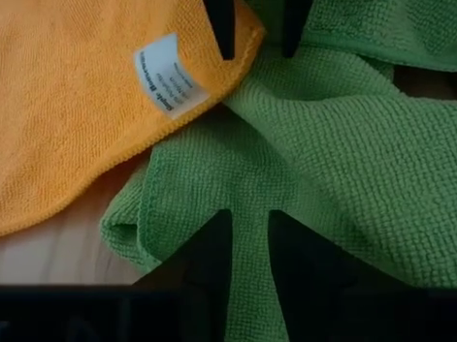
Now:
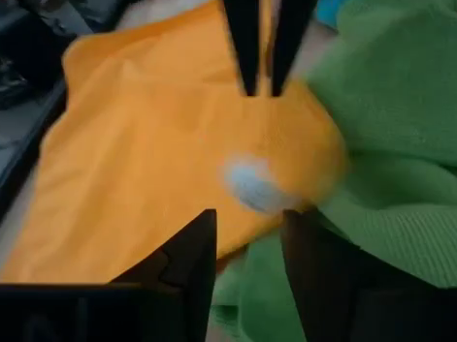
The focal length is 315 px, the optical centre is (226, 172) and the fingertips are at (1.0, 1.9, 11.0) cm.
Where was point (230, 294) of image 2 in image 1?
[127, 211]
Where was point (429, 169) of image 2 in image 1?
[348, 59]
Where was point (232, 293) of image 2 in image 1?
[129, 209]
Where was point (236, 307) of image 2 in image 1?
[135, 225]
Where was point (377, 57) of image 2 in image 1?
out of view
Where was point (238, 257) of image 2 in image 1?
[140, 171]
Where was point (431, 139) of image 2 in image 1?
[352, 25]
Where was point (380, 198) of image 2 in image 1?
[297, 94]
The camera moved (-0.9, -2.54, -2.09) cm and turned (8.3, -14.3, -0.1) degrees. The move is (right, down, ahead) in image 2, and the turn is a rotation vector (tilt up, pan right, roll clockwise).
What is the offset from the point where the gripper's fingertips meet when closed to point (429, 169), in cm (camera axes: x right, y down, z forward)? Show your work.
Same point in image 1: (348, 59)
Lens distortion: small
With the camera's turn undone = (348, 59) rotated by (-8.3, 14.3, 0.1) degrees = (442, 97)
Disparity in y = 97 - 169 = -72 px
Pixels from centre = 97 - 172 = -75 px
Depth = (focal length * move down - pixels from centre * move ahead) / disparity = (315 * (-2.54) - (-75) * (-2.09)) / (-72) = (-800.1 - 156.75) / (-72) = -956.85 / (-72) = 13.3 cm
Right of the camera = (x - centre x) * depth / focal length = (429 - 226) * 13.3 / 315 = 8.6 cm
Down from the camera = (y - centre y) * depth / focal length = (169 - 172) * 13.3 / 315 = -0.1 cm
From the fingertips = (right, down, depth) - fingertips = (8.6, -0.1, 13.3) - (1.0, 1.9, 11.0) = (7.6, -2.0, 2.3) cm
Between the fingers? no
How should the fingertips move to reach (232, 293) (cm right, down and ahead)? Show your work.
Same point in image 1: (129, 209)
Lens distortion: small
With the camera's turn undone = (129, 209) rotated by (-8.3, 14.3, 0.1) degrees = (209, 254)
Disparity in y = 254 - 293 = -39 px
Pixels from centre = 254 - 172 = 82 px
Depth = (focal length * move down - pixels from centre * move ahead) / disparity = (315 * (-2.54) - 82 * (-2.09)) / (-39) = (-800.1 - (-171.38)) / (-39) = -628.72 / (-39) = 16.1 cm
Right of the camera = (x - centre x) * depth / focal length = (232 - 226) * 16.1 / 315 = 0.3 cm
Down from the camera = (y - centre y) * depth / focal length = (293 - 172) * 16.1 / 315 = 6.2 cm
From the fingertips = (right, down, depth) - fingertips = (0.3, 6.2, 16.1) - (1.0, 1.9, 11.0) = (-0.7, 4.3, 5.1) cm
Between the fingers? no
